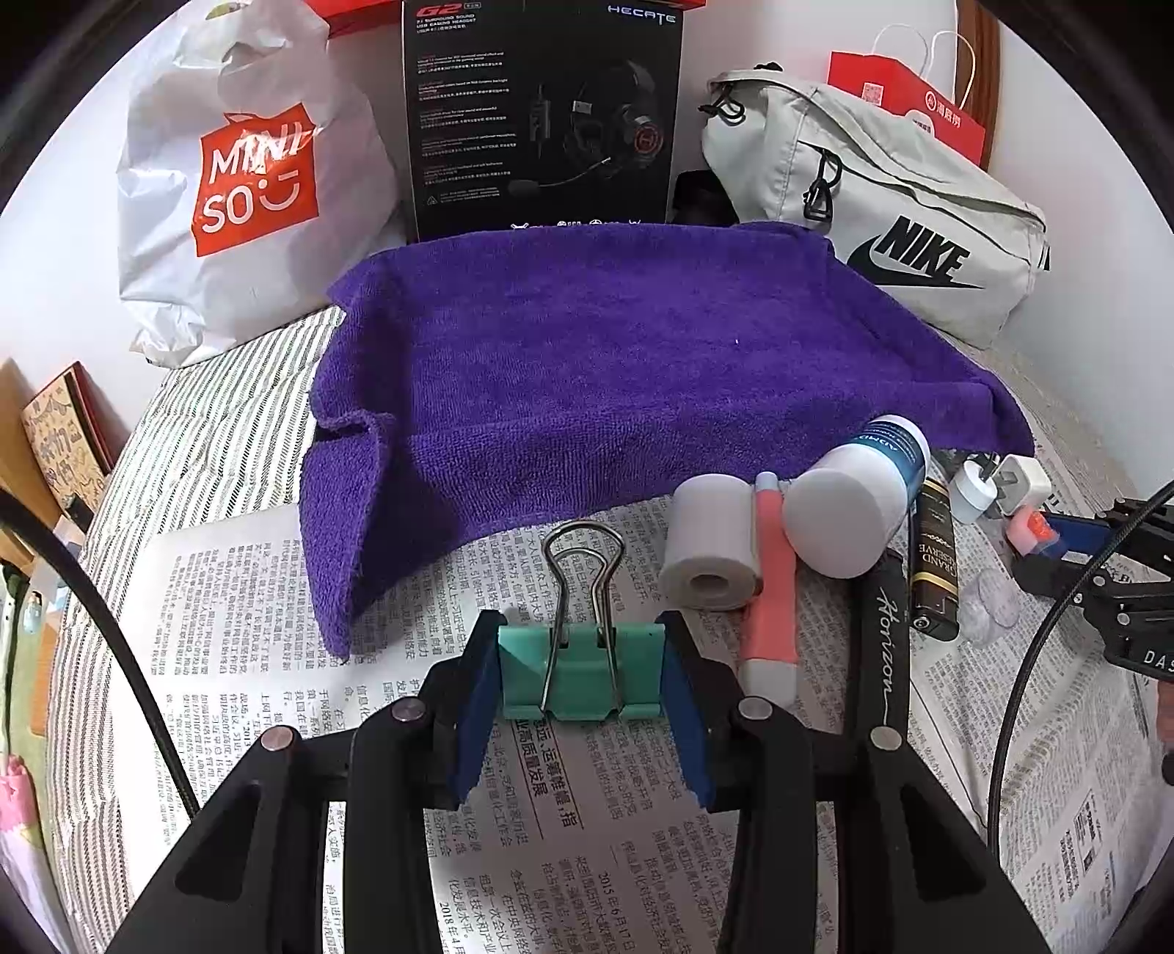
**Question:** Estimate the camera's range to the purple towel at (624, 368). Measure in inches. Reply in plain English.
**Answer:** The camera is separated from the purple towel at (624, 368) by 7.9 in.

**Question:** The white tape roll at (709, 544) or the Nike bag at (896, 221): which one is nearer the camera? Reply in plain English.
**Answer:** In the depth comparison of the white tape roll at (709, 544) and the Nike bag at (896, 221), the closer one is the white tape roll.

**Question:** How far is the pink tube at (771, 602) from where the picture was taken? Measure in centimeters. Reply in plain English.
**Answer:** The pink tube at (771, 602) appears at a camera distance of 12.0 cm.

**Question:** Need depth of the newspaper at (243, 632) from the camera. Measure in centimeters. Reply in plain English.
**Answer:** The distance from the camera to the newspaper at (243, 632) is 11.5 cm.

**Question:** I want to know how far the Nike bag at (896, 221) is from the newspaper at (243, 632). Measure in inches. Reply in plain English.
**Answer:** The Euclidean distance from the Nike bag at (896, 221) to the newspaper at (243, 632) measures 18.8 in.

